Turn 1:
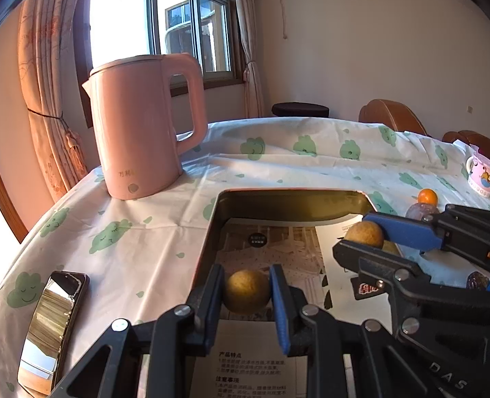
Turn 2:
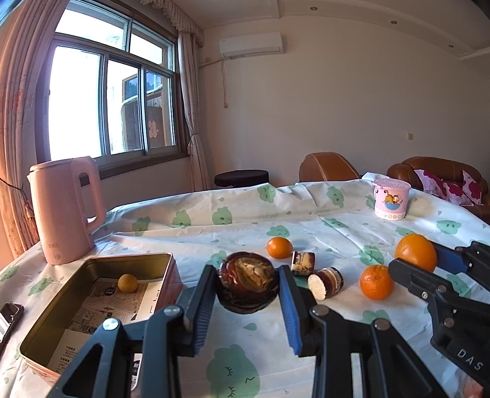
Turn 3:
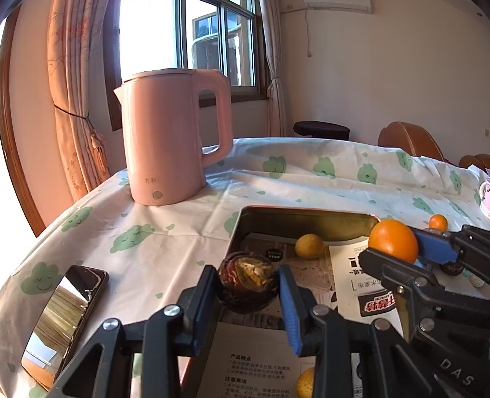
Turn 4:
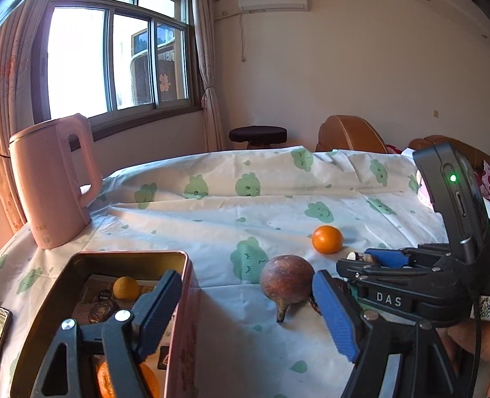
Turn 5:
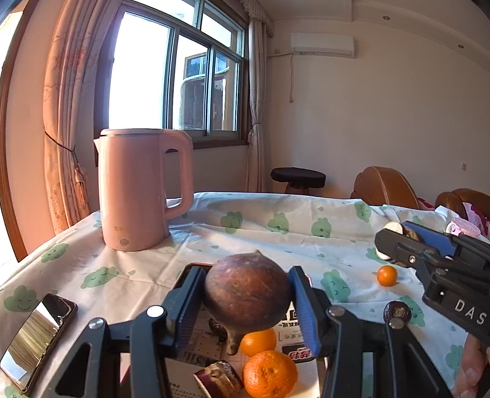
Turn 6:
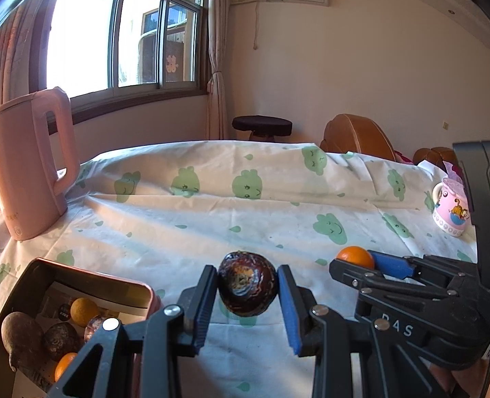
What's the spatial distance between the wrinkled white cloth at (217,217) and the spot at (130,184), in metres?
about 0.153 m
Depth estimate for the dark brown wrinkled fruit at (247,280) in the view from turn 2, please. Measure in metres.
about 0.100 m
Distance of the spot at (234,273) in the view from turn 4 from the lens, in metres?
about 0.209 m
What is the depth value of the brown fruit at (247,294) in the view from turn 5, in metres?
about 0.087 m
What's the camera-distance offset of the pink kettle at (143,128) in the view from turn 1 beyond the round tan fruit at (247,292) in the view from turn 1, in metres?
about 0.167 m
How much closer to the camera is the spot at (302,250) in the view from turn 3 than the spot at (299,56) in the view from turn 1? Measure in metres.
1.767 m
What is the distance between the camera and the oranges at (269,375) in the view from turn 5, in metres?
about 0.112 m
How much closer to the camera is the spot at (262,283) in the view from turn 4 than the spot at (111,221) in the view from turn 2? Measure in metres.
0.266 m
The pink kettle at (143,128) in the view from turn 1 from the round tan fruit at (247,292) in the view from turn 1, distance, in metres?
about 0.266 m
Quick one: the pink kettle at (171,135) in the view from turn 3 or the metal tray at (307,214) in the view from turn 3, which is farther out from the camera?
the pink kettle
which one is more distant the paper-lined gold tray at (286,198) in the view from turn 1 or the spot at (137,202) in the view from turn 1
the spot at (137,202) in the view from turn 1
